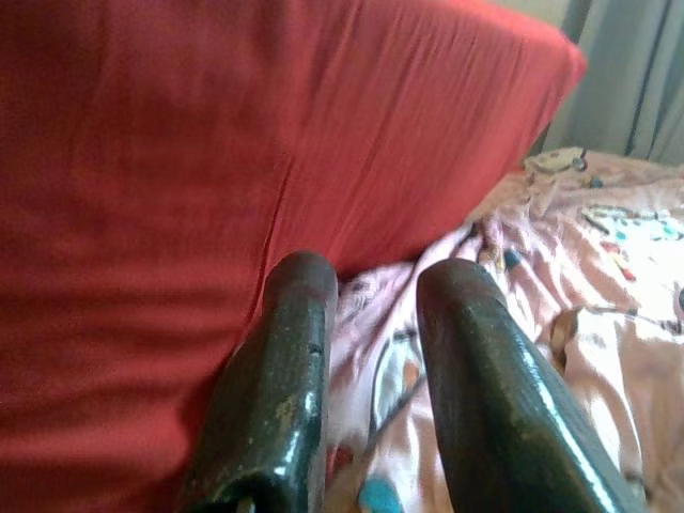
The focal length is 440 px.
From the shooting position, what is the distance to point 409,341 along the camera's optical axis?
0.534m

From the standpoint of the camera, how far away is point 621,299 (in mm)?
697

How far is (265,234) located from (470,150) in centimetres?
33.8

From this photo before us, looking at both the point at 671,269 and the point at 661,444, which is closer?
the point at 661,444

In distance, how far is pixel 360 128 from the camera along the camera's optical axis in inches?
13.50

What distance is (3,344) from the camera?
228 mm

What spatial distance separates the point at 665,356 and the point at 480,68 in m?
0.384

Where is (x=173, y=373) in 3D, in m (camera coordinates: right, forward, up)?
(-0.145, 0.366, -0.102)

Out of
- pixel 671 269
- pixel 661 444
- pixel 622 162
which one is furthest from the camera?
pixel 622 162

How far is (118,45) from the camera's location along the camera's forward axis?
184 millimetres

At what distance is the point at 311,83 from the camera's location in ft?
0.881

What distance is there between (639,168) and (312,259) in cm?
134.8

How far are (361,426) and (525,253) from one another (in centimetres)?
50.3

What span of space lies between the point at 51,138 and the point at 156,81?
0.173 feet

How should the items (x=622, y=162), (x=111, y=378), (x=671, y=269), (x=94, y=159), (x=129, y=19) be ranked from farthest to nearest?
(x=622, y=162) > (x=671, y=269) > (x=111, y=378) > (x=94, y=159) > (x=129, y=19)

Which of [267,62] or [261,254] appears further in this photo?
[261,254]

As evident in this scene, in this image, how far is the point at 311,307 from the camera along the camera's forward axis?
0.078 meters

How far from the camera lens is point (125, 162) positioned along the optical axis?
0.218 m

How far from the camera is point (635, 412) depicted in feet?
1.515

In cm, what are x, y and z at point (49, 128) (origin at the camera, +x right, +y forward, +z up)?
(-12.9, 18.7, 5.6)

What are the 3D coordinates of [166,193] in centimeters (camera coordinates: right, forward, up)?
(-10.1, 24.5, 3.5)

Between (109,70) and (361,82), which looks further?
(361,82)

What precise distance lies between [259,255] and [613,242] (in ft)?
2.698
